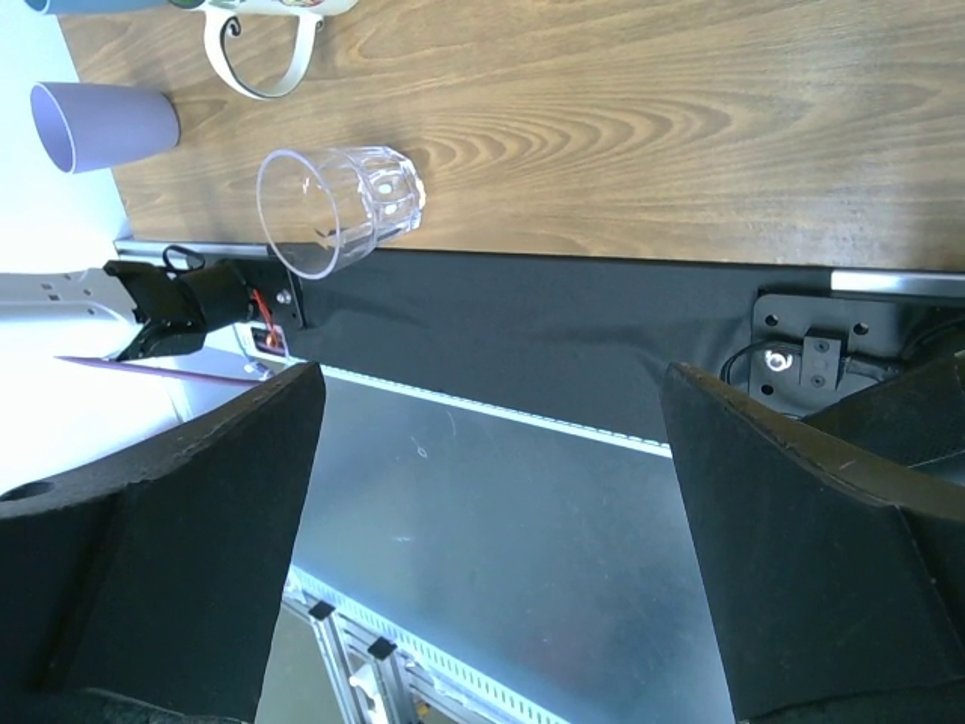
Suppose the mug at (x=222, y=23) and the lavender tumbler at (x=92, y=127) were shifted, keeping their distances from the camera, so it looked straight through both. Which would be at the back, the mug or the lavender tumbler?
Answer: The lavender tumbler
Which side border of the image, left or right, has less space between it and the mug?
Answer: Left
